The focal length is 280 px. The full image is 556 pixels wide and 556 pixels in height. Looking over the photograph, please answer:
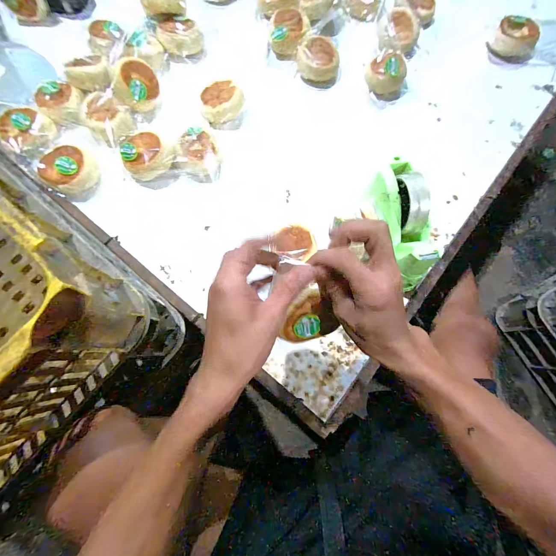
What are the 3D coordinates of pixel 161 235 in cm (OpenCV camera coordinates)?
(-21.5, -7.9, 51.4)

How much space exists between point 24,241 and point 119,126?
430 millimetres

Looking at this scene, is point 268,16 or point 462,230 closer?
point 462,230

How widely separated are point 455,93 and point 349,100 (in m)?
0.234

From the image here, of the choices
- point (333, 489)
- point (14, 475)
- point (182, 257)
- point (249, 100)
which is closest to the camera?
point (14, 475)

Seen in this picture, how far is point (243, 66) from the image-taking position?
628 mm

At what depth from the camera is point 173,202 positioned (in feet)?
1.752

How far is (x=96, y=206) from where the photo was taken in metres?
0.517

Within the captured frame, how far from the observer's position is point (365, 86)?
23.86 inches

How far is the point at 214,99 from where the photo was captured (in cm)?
55.6

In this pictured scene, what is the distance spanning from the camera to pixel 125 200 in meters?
0.532

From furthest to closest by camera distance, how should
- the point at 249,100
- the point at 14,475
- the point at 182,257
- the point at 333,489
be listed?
the point at 249,100 > the point at 182,257 > the point at 333,489 > the point at 14,475

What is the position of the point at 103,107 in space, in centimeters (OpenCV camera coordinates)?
(-33.0, -32.1, 53.0)

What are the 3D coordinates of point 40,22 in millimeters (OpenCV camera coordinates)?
(-558, -601, 658)

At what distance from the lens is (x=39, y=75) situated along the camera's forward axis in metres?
0.615

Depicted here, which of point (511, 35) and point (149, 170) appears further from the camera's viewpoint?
point (511, 35)

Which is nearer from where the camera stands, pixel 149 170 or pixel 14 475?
pixel 14 475

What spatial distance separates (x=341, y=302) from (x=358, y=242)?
5.5cm

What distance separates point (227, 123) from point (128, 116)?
0.624 feet

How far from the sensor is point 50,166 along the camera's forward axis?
0.497 m

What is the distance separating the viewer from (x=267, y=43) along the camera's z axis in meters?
0.639

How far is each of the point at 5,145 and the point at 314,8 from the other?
691 mm

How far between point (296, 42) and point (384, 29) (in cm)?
20.2
